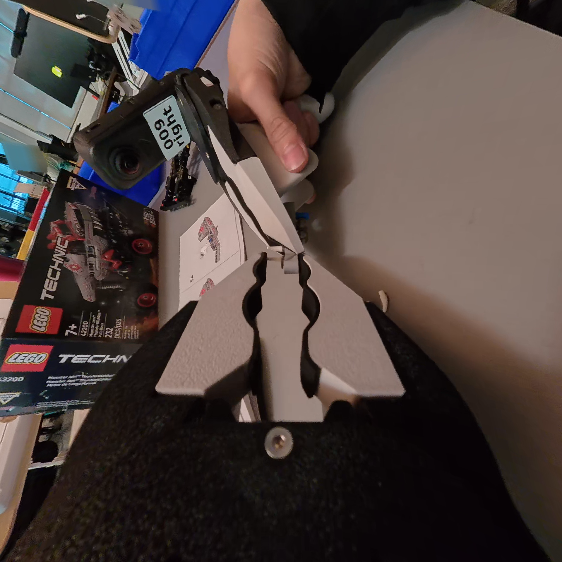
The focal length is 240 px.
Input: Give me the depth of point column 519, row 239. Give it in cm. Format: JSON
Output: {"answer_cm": 11.1}
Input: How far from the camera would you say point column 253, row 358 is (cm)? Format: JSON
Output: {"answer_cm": 7.3}
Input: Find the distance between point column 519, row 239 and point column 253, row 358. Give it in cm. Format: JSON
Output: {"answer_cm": 13.4}
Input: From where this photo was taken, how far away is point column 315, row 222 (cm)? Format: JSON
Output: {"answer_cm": 19.4}
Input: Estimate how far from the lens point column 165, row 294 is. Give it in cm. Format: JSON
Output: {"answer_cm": 34.0}
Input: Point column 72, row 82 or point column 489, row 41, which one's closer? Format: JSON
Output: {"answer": "point column 489, row 41"}
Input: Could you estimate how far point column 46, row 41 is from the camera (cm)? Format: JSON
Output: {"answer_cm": 384.4}
